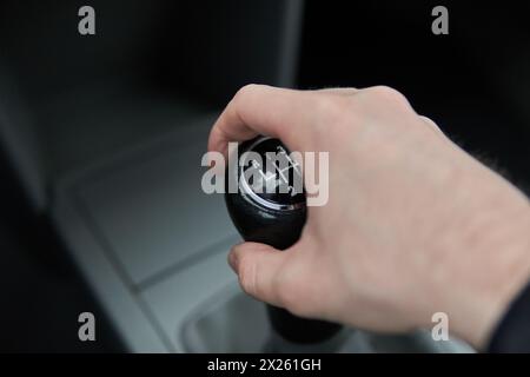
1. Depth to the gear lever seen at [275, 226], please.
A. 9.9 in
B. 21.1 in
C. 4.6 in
B.
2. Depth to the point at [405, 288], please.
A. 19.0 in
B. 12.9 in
A.
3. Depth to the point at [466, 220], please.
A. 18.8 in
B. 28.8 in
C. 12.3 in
A.
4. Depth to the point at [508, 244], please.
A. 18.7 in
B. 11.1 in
A.
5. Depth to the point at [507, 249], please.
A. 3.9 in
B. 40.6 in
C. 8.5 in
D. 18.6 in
D.
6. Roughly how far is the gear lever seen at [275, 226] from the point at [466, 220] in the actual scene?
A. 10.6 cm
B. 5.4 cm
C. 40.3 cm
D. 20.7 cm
A.
